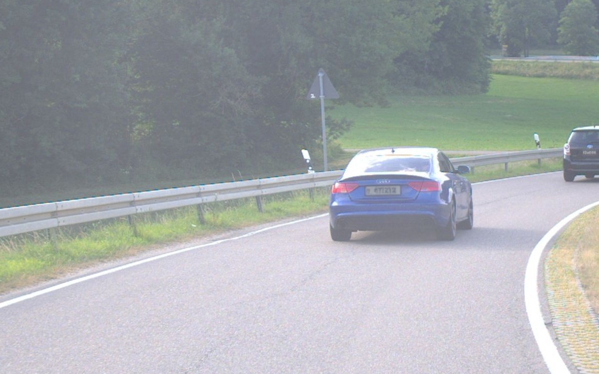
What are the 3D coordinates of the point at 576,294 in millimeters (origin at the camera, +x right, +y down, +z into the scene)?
(2846, 1096, 17879)

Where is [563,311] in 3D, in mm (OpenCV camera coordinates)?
(2436, 1149, 16074)

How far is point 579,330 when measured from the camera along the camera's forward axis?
14.6m

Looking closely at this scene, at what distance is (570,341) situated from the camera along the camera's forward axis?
13.7 metres

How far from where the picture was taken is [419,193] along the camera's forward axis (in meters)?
24.0

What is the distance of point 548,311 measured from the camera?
16124mm

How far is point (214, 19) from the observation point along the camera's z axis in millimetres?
78920

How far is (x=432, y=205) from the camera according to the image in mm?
24105

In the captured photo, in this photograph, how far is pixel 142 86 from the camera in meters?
73.8

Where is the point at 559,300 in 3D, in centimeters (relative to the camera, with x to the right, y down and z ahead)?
(256, 111, 1716)

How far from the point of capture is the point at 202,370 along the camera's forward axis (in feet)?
38.8

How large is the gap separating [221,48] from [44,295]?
61.5 metres

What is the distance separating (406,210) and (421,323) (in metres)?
8.98

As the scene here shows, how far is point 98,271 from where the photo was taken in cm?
2070
